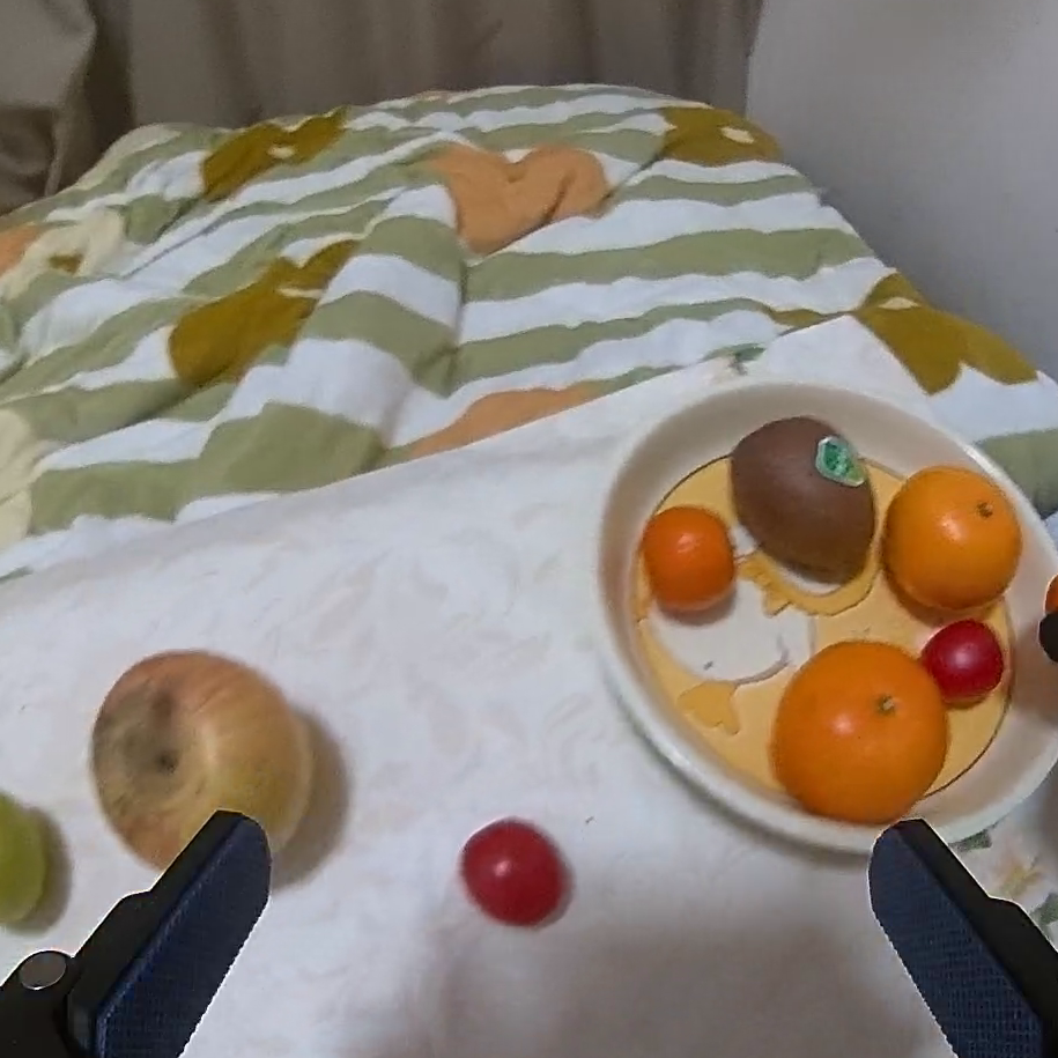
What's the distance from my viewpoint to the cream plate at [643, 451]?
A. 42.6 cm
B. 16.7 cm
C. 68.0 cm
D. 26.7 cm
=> D. 26.7 cm
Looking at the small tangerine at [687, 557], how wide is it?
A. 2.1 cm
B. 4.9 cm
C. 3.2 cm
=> C. 3.2 cm
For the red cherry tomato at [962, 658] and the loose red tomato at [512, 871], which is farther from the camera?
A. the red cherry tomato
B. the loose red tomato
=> A. the red cherry tomato
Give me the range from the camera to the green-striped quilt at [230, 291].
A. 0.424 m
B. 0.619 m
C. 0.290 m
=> B. 0.619 m
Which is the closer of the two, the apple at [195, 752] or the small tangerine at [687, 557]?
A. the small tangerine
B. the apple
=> B. the apple
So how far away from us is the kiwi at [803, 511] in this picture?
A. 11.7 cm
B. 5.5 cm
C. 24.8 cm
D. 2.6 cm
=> C. 24.8 cm
